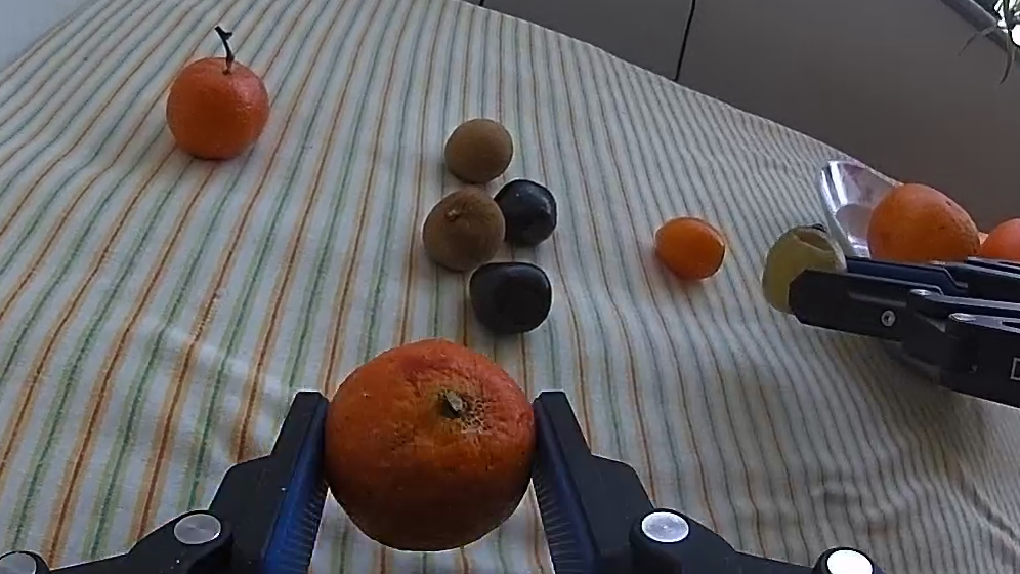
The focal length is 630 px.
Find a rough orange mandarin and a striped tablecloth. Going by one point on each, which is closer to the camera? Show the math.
Rough orange mandarin: pixel (429, 455), depth ≈ 9.4 cm
Striped tablecloth: pixel (33, 283), depth ≈ 15.0 cm
Depths: 9.4 < 15.0
Closer to the camera: rough orange mandarin
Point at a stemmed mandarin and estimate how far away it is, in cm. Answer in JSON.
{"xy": [218, 108], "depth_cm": 20.0}
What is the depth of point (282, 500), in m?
0.084
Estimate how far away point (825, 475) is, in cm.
17.7
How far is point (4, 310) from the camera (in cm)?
14.1
